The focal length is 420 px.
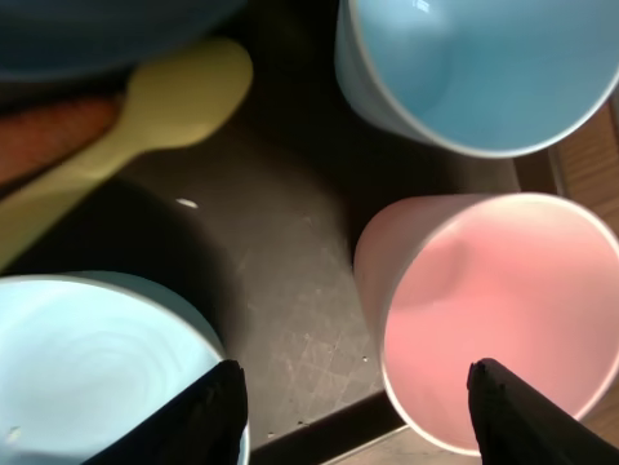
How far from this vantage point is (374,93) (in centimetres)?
10.2

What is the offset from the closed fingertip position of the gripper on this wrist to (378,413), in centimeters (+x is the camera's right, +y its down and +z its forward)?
(2.4, 5.4, 10.6)

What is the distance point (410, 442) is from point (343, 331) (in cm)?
7.0

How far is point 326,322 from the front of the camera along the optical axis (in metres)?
0.19

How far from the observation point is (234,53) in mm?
163

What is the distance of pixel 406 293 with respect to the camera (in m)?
0.19

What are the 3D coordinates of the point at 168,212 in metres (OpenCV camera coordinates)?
(-0.057, -0.008, 0.177)

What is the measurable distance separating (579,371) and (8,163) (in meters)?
0.20

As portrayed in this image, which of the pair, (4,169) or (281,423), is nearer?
(4,169)

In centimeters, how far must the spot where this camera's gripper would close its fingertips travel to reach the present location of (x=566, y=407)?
7.0

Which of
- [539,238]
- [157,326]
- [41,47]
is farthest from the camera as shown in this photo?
[157,326]

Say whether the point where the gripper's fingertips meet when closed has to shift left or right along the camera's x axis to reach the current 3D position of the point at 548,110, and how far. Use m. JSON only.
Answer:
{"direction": "right", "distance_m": 0.054}

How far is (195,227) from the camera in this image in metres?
0.18

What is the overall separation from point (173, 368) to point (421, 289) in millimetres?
114

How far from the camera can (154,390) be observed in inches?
7.48

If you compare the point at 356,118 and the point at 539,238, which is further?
the point at 356,118

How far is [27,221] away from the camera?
0.545 ft

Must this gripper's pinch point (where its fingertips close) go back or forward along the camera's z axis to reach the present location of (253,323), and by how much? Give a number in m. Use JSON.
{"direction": "forward", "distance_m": 0.094}

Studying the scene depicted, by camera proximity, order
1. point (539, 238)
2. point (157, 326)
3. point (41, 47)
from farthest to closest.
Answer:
1. point (157, 326)
2. point (41, 47)
3. point (539, 238)

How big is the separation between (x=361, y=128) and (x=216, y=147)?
0.199 feet

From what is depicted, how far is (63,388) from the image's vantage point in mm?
186

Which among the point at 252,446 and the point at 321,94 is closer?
the point at 321,94

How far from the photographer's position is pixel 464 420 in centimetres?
11.7

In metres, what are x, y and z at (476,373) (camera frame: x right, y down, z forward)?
(0.034, 0.029, 0.081)

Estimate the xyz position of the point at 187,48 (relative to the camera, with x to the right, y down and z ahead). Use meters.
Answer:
(-0.045, -0.068, 0.161)
